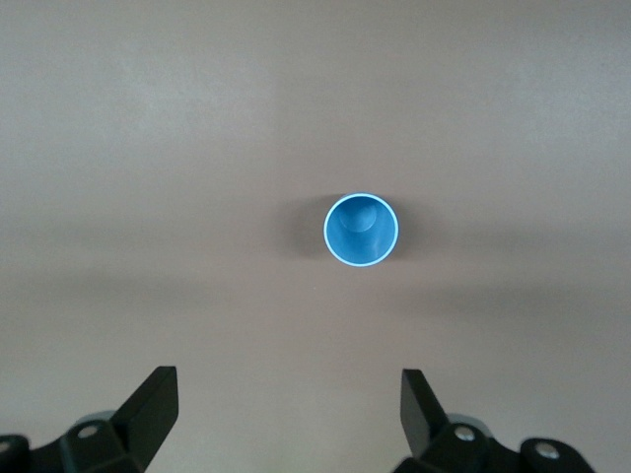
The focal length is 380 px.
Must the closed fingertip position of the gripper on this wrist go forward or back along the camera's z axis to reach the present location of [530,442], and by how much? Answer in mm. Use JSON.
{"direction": "back", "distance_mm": 64}

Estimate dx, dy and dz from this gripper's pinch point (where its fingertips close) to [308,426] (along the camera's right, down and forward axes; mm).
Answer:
(-4, 229, 419)

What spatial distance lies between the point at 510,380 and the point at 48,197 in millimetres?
700

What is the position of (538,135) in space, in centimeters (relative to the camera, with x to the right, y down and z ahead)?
(27.0, -12.6, 46.3)

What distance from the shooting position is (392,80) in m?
0.461

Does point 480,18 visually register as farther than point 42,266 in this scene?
No

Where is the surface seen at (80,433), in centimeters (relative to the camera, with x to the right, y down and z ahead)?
(-6.4, 5.3, 10.3)

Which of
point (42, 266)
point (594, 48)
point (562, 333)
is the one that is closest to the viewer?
point (594, 48)

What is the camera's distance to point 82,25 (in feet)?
1.546

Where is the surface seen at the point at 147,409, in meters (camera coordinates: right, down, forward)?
(-0.055, 0.056, 0.123)

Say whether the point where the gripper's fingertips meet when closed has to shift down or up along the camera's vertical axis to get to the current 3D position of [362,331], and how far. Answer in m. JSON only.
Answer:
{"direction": "down", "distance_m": 0.073}

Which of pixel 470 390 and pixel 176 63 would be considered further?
pixel 470 390

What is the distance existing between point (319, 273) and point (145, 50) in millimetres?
361

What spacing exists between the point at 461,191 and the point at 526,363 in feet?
0.867

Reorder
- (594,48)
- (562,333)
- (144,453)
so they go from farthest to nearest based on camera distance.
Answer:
(562,333) > (594,48) > (144,453)

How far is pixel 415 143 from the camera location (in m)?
0.476

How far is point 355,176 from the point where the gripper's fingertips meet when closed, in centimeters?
36.0

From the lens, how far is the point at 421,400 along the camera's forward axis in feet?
0.401

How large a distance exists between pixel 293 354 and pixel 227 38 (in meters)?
0.430

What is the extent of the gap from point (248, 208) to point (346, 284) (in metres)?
0.168

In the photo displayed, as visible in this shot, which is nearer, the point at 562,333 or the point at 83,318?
the point at 562,333

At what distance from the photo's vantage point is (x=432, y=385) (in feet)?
1.807

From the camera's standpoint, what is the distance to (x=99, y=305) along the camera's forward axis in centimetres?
56.1

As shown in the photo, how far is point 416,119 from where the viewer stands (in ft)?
1.540

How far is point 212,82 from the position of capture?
0.476 meters

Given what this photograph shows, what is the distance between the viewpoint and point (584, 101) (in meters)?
0.450

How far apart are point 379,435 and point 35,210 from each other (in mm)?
598
